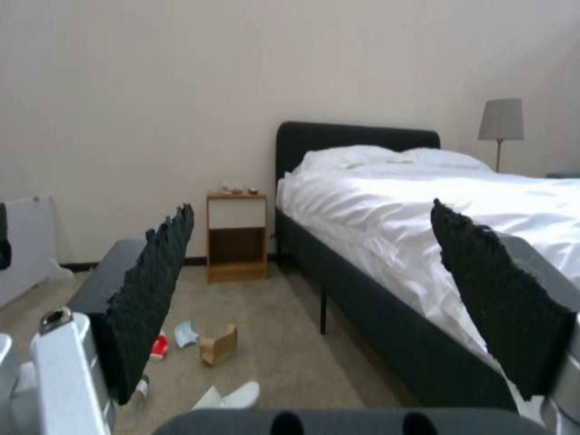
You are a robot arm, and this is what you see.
**How far is the spot at pixel (x=338, y=92) from where the picture was taken in meters? Roughly is fine. Use a full sentence.**
From the lens, the spot at pixel (x=338, y=92) is about 2.3m away.

**What's the camera's distance to the spot at pixel (x=77, y=77) in meters? Roughly is fine. Use a full sentence.**
In camera coordinates, the spot at pixel (x=77, y=77) has a depth of 1.9m.

**farther from camera: the spot at pixel (x=383, y=383) than the spot at pixel (x=172, y=90)? (Y/N)**
N

